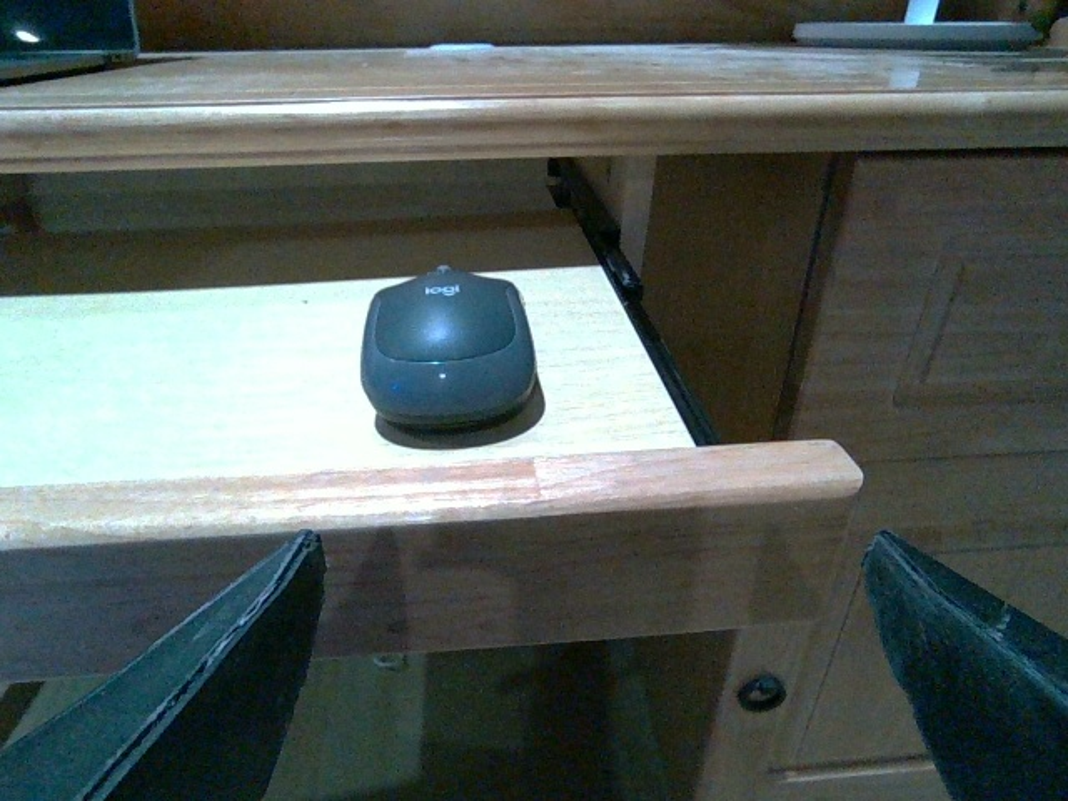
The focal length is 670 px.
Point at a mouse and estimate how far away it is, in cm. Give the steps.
Pixel: (446, 359)
Endpoints: (362, 347), (533, 347)
Span in pixels = 533 - 362 = 171 px
Real span: about 5.6 cm
Depth = focal length * real span / span in pixels = 670 * 5.6 / 171 = 21.9 cm
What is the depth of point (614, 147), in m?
0.32
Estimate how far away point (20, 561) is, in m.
0.15
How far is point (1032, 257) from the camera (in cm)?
36.7
